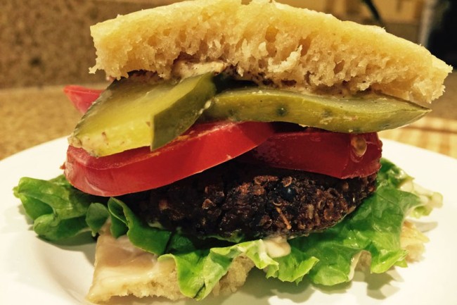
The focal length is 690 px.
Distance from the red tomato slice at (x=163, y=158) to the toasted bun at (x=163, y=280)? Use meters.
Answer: Roughly 0.042 m
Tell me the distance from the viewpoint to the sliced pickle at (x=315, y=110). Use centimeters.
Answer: Roughly 22.8 cm
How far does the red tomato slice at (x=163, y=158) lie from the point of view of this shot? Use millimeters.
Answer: Roughly 225 mm
